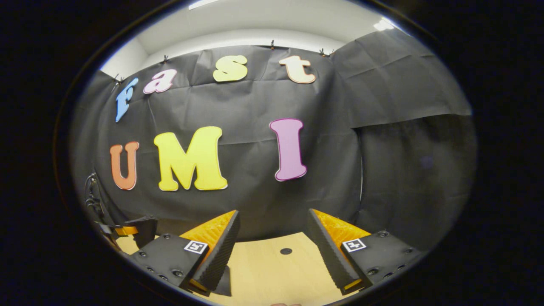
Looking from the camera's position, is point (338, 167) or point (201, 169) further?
point (338, 167)

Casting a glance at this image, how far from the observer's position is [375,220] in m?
0.548

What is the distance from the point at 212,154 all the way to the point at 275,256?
0.574m

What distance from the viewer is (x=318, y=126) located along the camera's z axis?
65.8 centimetres

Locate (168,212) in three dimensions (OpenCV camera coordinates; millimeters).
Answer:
(-510, 316, 468)

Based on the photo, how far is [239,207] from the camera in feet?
1.832

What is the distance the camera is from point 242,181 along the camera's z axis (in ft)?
1.865

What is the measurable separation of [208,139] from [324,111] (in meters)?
0.607

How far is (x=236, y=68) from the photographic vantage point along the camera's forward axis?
2.019ft

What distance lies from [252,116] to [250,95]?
0.142 m

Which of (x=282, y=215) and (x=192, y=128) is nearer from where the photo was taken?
(x=192, y=128)

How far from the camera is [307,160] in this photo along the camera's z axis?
0.643 metres

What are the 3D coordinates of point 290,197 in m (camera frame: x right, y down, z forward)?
(0.085, 0.229, 0.628)

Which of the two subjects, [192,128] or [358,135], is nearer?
[192,128]

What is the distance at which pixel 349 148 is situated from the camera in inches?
26.53

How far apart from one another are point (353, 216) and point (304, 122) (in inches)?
27.83

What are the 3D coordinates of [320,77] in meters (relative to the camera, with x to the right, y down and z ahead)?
(0.295, -0.544, 0.670)

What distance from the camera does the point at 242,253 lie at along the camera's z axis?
45.5 cm

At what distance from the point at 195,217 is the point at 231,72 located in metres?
0.881

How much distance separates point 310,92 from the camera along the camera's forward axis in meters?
0.652

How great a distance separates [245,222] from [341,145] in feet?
2.182
